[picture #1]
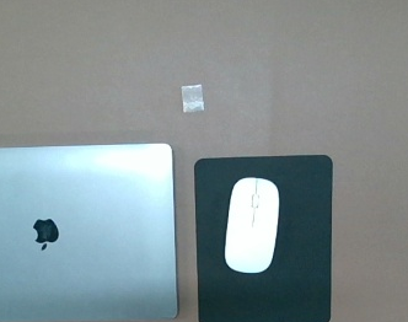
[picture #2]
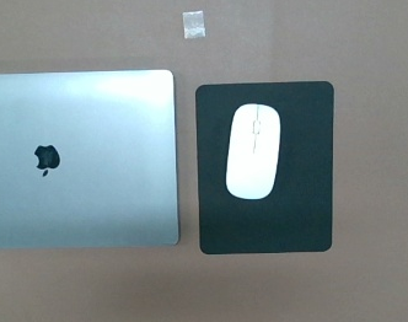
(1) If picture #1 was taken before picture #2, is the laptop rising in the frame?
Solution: yes
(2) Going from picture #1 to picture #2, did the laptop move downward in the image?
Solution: no
